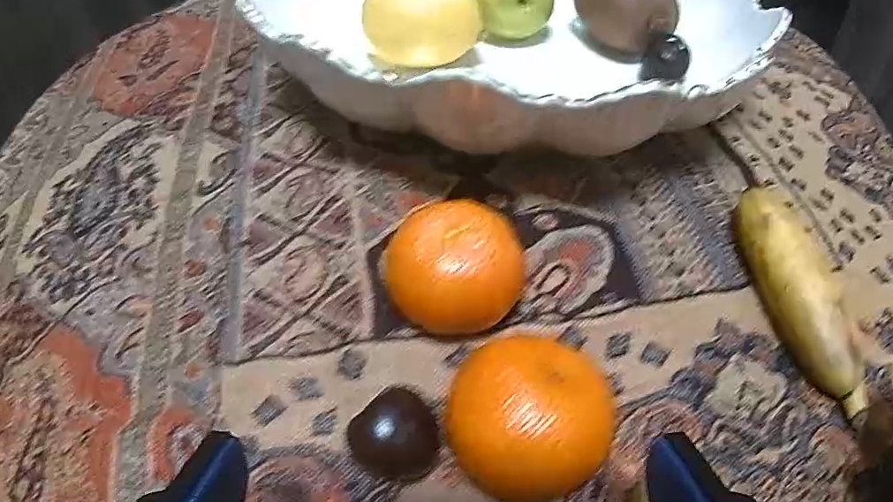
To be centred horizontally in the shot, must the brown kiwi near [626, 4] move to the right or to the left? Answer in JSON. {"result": "left"}
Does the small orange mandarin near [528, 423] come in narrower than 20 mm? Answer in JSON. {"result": false}
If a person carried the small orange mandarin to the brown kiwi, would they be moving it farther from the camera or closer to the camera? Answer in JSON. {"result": "farther"}
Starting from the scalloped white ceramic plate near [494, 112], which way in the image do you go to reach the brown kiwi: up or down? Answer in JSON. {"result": "up"}
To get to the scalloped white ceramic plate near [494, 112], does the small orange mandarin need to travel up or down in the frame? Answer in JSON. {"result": "up"}
